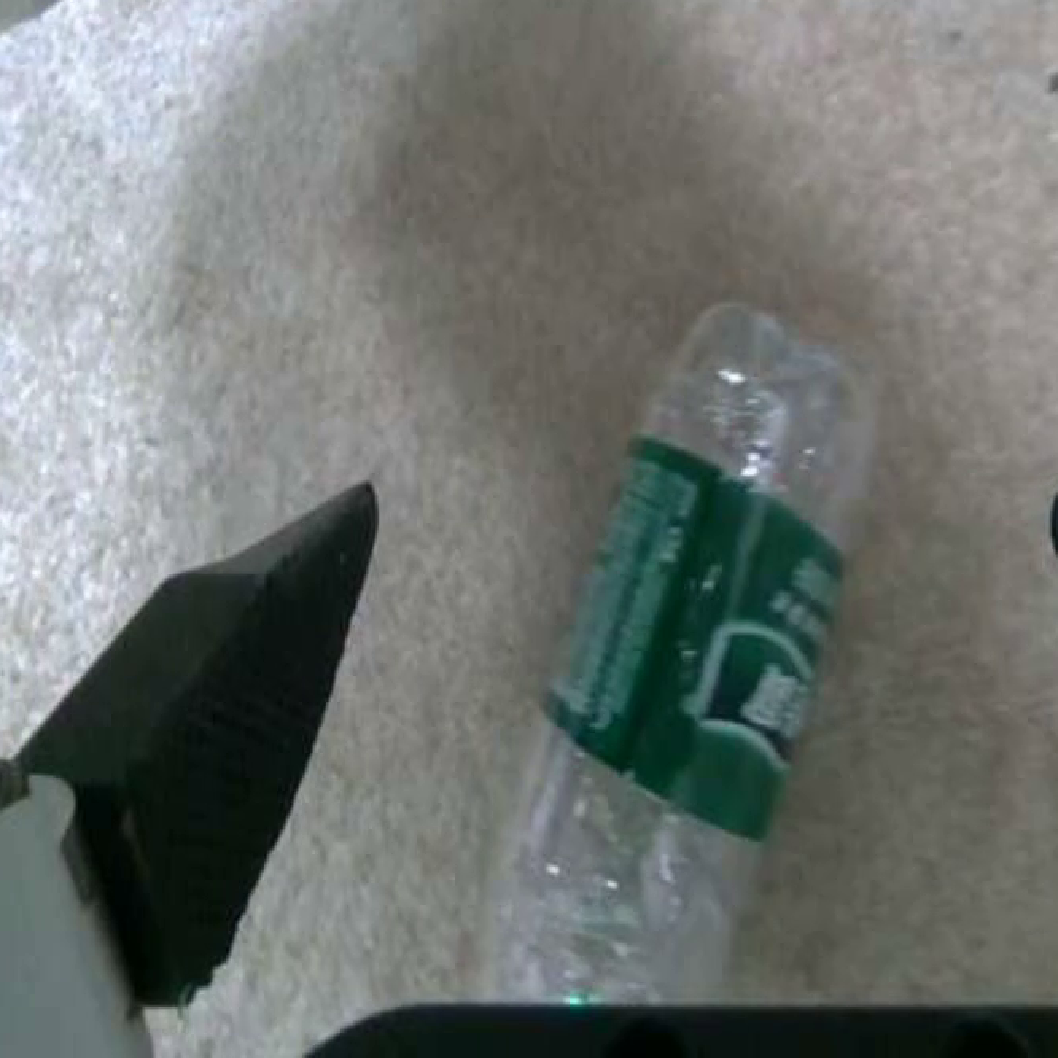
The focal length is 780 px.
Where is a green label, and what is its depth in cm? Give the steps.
Position in the image: (684, 686)
Edge pixels: (584, 600), (813, 675)
Size in pixels = √((813 - 584)² + (675 - 600)²) = 241 px
True size ≈ 5.1 cm
Depth = focal length · true size / size in pixels = 780 · 5.1 / 241 = 16.5 cm
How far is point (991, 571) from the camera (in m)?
0.20
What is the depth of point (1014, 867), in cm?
18.7
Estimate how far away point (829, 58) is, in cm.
24.3
